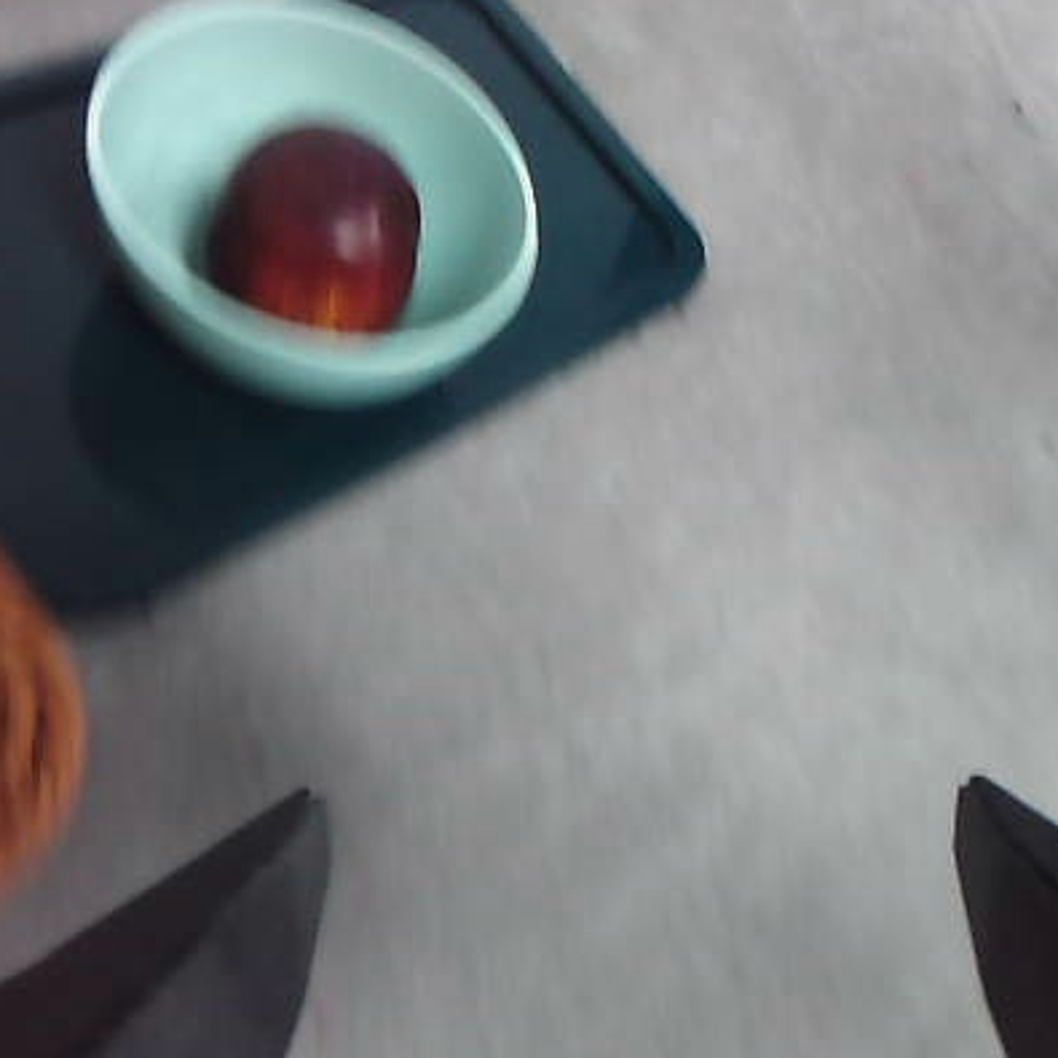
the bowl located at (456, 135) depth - 37.8 centimetres
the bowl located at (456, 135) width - 12.5 centimetres
